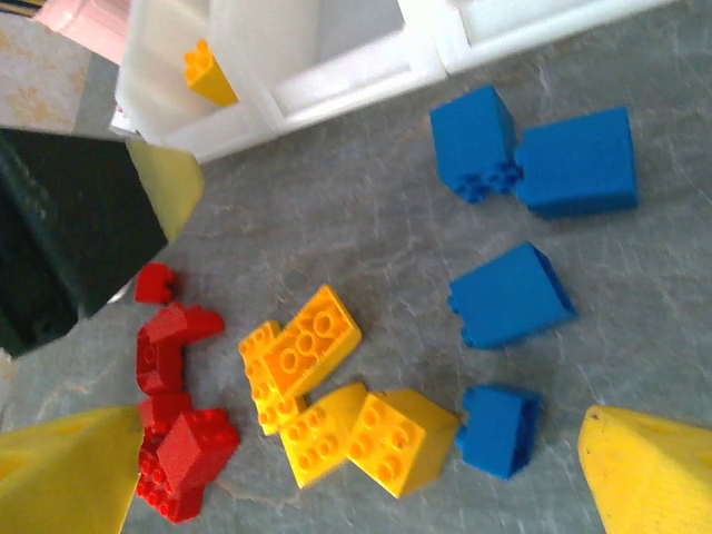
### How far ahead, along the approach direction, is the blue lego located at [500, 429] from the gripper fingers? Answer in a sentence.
Only counting the approach direction, the blue lego located at [500, 429] is forward of the fingertip plane by 2.1 inches.

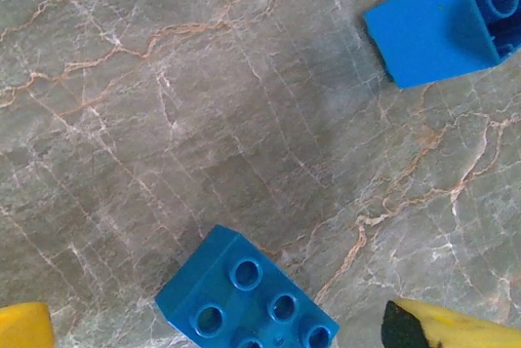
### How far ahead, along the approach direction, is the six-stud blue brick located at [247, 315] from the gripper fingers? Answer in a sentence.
Only counting the approach direction, the six-stud blue brick located at [247, 315] is forward of the fingertip plane by 0.7 inches.

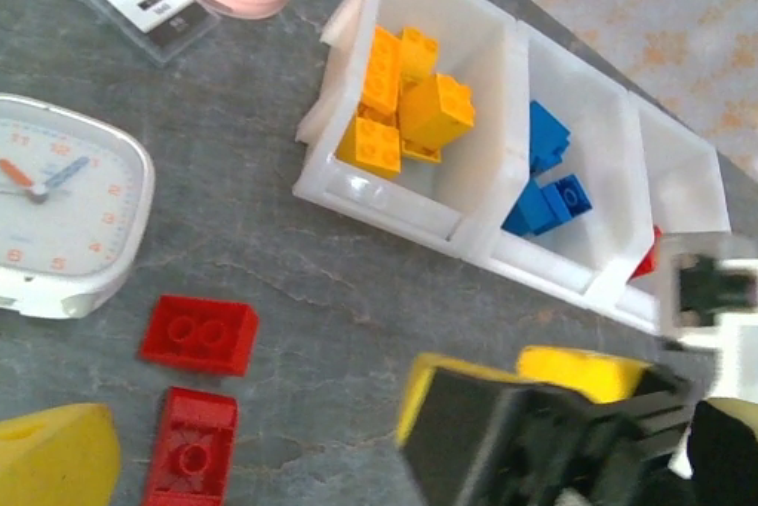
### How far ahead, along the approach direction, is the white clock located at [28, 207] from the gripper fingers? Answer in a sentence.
Only counting the approach direction, the white clock located at [28, 207] is forward of the fingertip plane by 6.2 inches.

